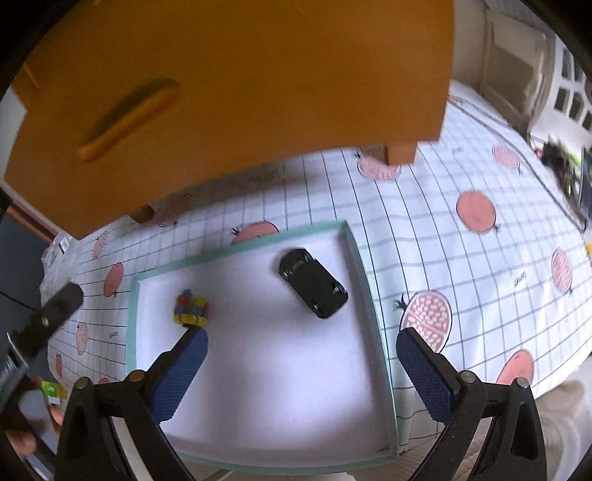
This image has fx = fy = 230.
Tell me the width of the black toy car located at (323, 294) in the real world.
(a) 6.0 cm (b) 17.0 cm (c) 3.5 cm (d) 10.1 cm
c
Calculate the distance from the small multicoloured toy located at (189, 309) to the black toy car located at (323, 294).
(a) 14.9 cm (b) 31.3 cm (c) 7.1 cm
a
